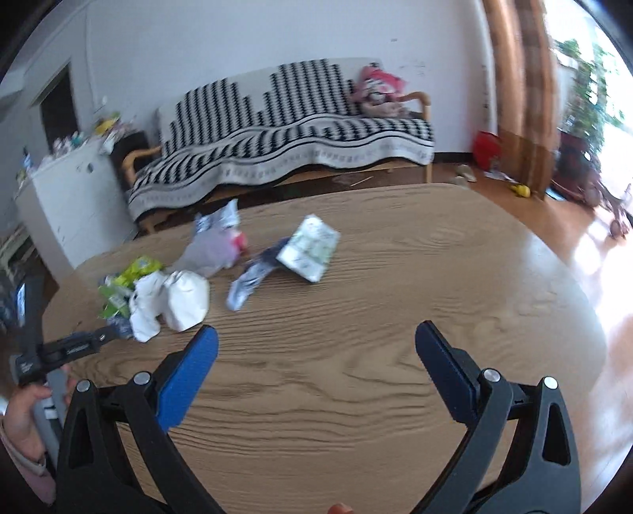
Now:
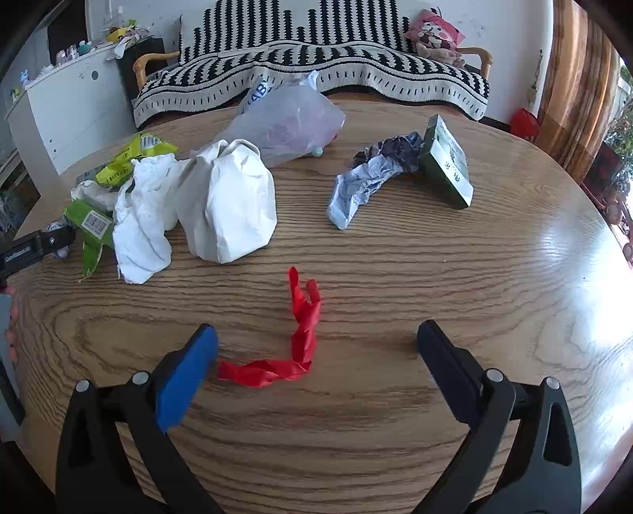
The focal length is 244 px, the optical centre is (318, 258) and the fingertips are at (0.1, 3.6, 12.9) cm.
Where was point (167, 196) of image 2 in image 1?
[155, 298]
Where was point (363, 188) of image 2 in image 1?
[246, 286]
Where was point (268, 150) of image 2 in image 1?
[204, 267]
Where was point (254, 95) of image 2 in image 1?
[199, 228]
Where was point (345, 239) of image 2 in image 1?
[236, 315]
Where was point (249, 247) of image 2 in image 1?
[192, 324]
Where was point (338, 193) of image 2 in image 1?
[234, 292]
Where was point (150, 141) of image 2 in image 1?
[143, 262]
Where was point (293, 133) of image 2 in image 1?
[210, 260]
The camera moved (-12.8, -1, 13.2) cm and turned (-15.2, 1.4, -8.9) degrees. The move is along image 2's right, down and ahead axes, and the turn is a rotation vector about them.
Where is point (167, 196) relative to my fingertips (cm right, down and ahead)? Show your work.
Match in image 1: (155, 298)
Lens distortion: too large to triangulate
Depth ~ 13.7 cm
Right of the camera ~ -10.1 cm
Down from the camera ~ -4.2 cm
From the fingertips = (right, down, depth) - fingertips = (-10.1, -4.2, 13.7) - (0.1, 3.6, 12.9) = (-10.2, -7.8, 0.8) cm
Between the fingers? no
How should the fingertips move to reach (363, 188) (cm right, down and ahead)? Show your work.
Match in image 1: (246, 286)
Lens distortion: small
With the camera's turn undone = (246, 286) rotated by (15.2, -1.4, 8.9) degrees = (240, 209)
Shift in x = 240 - 363 = -123 px
Pixels from centre = 240 - 318 = -78 px
Depth = (focal length * move right - pixels from centre * move ahead) / shift = (244 * (-12.8) - (-78) * 13.2) / (-123) = (-3123.2 - (-1029.6)) / (-123) = -2093.6 / (-123) = 17.0 cm
Right of the camera ~ 3.3 cm
Down from the camera ~ -5.1 cm
From the fingertips = (right, down, depth) - fingertips = (3.3, -5.1, 17.0) - (0.1, 3.6, 12.9) = (3.2, -8.7, 4.1) cm
Between the fingers? no
